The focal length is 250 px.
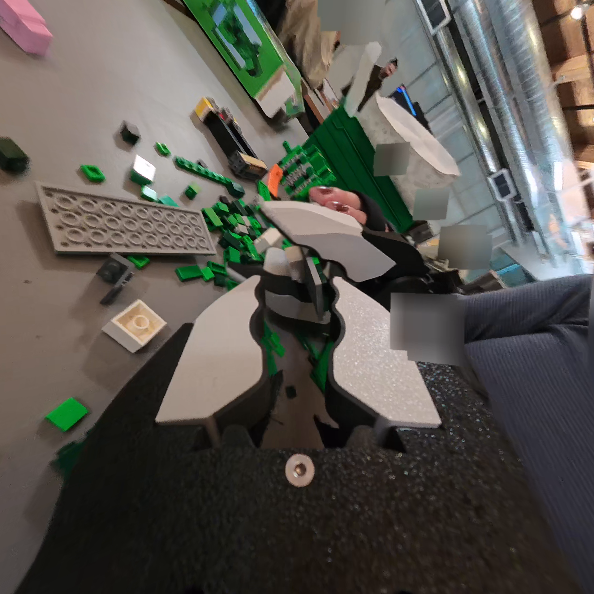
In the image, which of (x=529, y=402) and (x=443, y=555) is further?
(x=529, y=402)

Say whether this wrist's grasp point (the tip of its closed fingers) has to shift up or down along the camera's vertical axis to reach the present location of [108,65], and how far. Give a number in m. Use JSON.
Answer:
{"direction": "up", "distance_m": 0.164}

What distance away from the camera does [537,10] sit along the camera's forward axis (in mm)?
3248

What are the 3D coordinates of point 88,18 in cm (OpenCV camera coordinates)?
(-16.1, -21.5, 19.2)

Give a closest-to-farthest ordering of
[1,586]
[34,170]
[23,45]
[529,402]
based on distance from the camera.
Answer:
[1,586] → [34,170] → [23,45] → [529,402]

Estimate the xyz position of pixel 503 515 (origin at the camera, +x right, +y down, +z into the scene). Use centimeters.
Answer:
(3.9, 4.1, 4.7)

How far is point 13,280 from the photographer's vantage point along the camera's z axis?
9.2 centimetres

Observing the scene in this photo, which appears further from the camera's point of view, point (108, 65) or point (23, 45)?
point (108, 65)

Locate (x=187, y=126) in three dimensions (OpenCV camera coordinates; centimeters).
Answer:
(-10.4, -16.2, 23.7)

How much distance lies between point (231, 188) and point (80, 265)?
0.16m

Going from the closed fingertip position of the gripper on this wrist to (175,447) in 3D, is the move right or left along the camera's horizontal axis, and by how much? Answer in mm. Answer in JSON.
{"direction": "left", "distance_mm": 28}

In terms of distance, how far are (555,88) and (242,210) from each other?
5.34m

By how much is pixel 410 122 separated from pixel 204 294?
17.82 inches

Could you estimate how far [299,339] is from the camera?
22.1 centimetres

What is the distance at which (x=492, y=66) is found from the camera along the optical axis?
3.68 m

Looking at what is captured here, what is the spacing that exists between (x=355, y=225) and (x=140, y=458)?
132 millimetres

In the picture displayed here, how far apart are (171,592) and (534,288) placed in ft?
1.45

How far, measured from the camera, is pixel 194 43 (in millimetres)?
347

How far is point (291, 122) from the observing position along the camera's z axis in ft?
2.07

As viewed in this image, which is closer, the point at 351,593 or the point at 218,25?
the point at 351,593

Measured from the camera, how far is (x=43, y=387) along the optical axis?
86 mm

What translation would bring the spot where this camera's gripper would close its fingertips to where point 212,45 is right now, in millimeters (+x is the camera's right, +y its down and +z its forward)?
(-138, -403, 263)

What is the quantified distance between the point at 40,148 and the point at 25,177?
2.2cm

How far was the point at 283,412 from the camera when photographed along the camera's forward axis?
0.17 metres

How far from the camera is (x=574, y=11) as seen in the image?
2690mm

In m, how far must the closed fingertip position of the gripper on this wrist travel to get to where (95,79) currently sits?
0.20

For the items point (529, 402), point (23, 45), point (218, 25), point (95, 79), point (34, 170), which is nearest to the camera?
point (34, 170)
